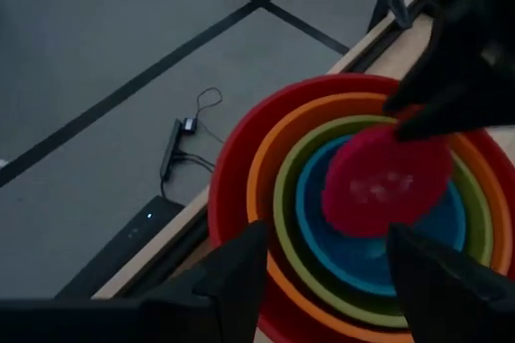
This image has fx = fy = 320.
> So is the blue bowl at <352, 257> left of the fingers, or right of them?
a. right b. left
a
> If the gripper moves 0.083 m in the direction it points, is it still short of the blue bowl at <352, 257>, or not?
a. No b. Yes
b
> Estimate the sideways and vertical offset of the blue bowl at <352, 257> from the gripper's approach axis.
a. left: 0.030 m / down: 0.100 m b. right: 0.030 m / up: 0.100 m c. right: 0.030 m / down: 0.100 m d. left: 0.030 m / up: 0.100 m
c
